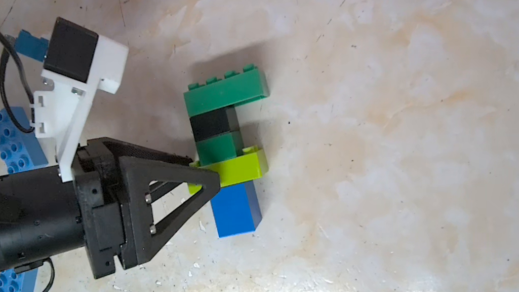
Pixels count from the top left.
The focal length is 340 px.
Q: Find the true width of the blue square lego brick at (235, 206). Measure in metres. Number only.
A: 0.04
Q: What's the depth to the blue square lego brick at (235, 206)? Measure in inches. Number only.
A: 11
